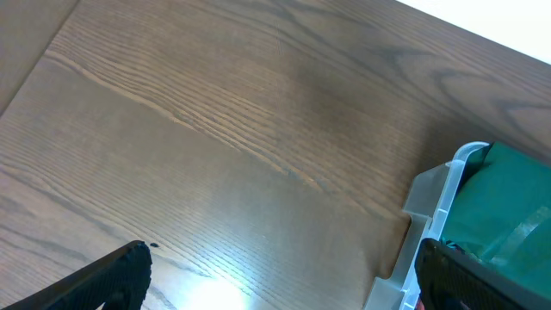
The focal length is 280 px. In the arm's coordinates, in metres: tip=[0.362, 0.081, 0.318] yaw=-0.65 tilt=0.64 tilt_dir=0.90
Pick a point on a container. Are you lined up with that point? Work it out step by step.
Container: at (405, 294)
Going straight down, the gripper lands at: (272, 218)
Gap right in the image ~ 0.134 m
Gap up in the image ~ -0.069 m
Image right, in the arm's axes = (cos(yaw), sin(yaw)) = (cos(-0.65), sin(-0.65)) = (0.796, -0.605)
Image up, in the arm's axes = (-sin(yaw), cos(yaw)) = (0.605, 0.796)
Move = gap right * image right + gap up * image up = 0.134 * (0.796, -0.605) + (-0.069) * (0.605, 0.796) = (0.065, -0.136) m
New position = tip + move = (0.362, 0.081) + (0.065, -0.136) = (0.427, -0.055) m
Distance to move = sqrt(0.065**2 + (-0.136)**2) = 0.151 m
Lined up (within 0.02 m)? 0.151 >= 0.02, so no
